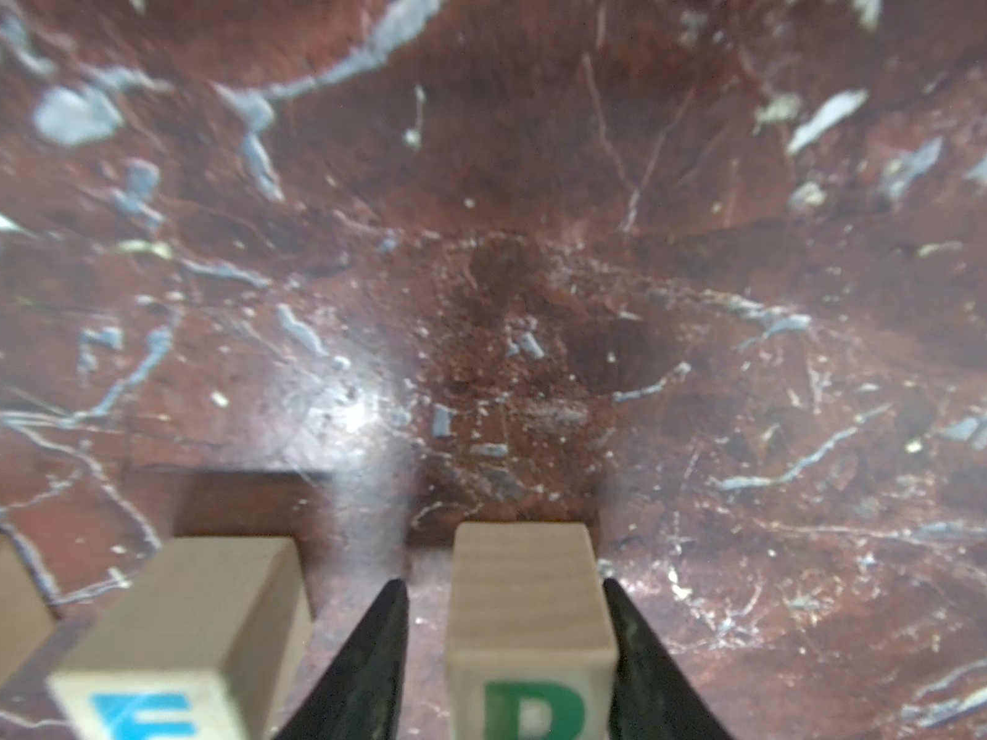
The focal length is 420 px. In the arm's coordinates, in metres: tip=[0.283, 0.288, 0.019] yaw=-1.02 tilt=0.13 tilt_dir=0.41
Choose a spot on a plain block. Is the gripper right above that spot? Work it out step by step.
Plain block: pixel (532, 643)
Spot straight below the gripper: (502, 601)
Error right in the picture ≈ 0.005 m
Error up in the picture ≈ 0.012 m, ignoring height (the point only appears below the landing spot because of the viewpoint)
Picture right, in the arm's axes = (cos(yaw), sin(yaw)) = (cos(-1.02), sin(-1.02)) = (0.523, -0.852)
Picture up, in the arm's axes = (-sin(yaw), cos(yaw)) = (0.852, 0.523)
Move = error right × picture right + error up × picture up = 0.005 × (0.523, -0.852) + 0.012 × (0.852, 0.523) = (0.013, 0.002) m
Goal = tip + move = (0.283, 0.288) + (0.013, 0.002) = (0.296, 0.290) m
Length of the move = √(0.013² + 0.002²) = 0.013 m
Lined up (within 0.02 m)? 0.013 < 0.02, so yes
